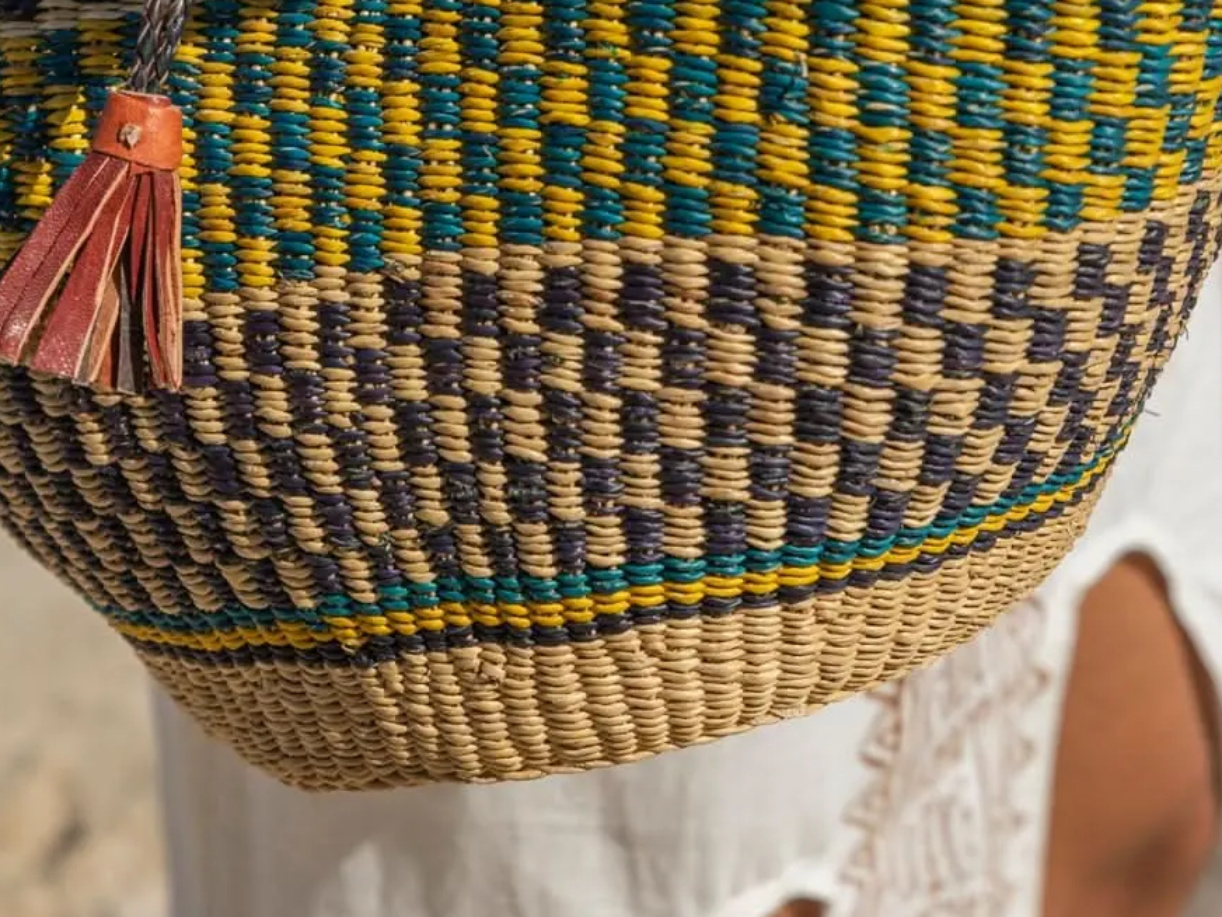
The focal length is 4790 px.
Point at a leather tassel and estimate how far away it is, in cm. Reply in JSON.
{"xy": [103, 261], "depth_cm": 129.9}
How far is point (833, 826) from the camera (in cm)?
161.4
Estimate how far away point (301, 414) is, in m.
1.337
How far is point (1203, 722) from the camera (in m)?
1.777
